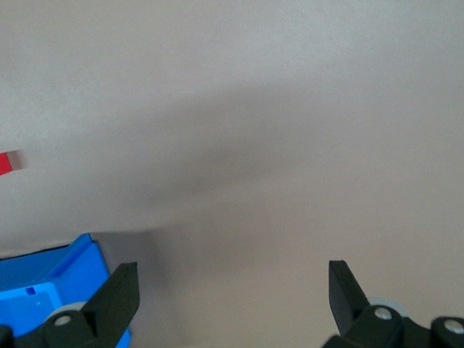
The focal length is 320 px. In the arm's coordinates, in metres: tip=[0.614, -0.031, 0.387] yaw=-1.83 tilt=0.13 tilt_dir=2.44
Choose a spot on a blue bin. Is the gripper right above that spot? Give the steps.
Blue bin: pixel (29, 285)
Going straight down, the gripper lands at: (259, 130)
Error right in the image ≈ -0.322 m
Error up in the image ≈ -0.197 m
Image right, in the arm's axes = (cos(yaw), sin(yaw)) = (cos(-1.83), sin(-1.83)) = (-0.256, -0.967)
Image up, in the arm's axes = (-sin(yaw), cos(yaw)) = (0.967, -0.256)
Move = error right × image right + error up × image up = -0.322 × (-0.256, -0.967) + (-0.197) × (0.967, -0.256) = (-0.108, 0.362) m
Target = tip + move = (0.614, -0.031) + (-0.108, 0.362) = (0.506, 0.331) m
Distance to move = √((-0.108)² + 0.362²) = 0.378 m
Lined up (within 0.02 m)? 0.378 ≥ 0.02, so no
